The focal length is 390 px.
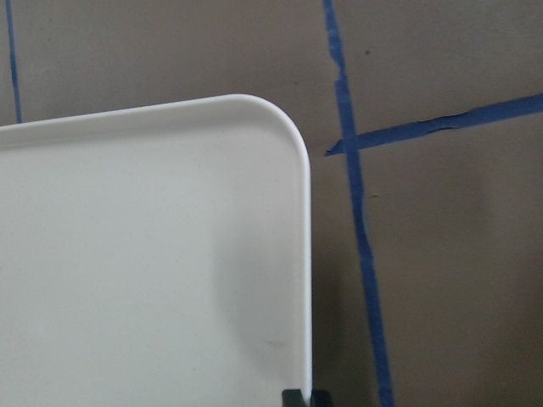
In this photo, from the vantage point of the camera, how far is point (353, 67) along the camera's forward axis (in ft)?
0.883

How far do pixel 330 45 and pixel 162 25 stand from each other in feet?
0.547

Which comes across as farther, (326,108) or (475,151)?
(326,108)

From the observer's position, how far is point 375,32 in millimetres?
261

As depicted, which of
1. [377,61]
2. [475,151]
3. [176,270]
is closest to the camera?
[176,270]

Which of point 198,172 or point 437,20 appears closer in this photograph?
point 198,172

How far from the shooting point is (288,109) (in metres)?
0.293

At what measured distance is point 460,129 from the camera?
0.781ft

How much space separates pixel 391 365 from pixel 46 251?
0.230 metres

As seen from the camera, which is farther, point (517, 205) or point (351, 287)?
point (351, 287)

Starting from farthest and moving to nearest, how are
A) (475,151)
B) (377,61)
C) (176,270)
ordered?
(377,61), (475,151), (176,270)

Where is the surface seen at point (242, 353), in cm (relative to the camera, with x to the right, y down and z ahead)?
(-1.6, 8.0, 20.8)

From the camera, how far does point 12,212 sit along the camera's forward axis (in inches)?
9.67

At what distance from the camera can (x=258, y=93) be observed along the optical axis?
0.306 metres

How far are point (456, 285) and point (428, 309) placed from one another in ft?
0.077

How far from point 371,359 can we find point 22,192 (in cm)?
25.1

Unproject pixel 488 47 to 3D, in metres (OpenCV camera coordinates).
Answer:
(0.127, -0.091, 0.230)

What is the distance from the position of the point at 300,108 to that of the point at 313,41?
0.048 metres

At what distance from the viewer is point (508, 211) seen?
0.744ft

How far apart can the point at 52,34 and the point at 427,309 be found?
1.531 feet

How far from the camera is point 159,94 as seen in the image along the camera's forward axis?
1.171 feet

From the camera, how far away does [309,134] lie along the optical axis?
0.936ft

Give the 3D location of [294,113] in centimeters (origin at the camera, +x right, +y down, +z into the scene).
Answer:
(1.6, -6.6, 29.1)
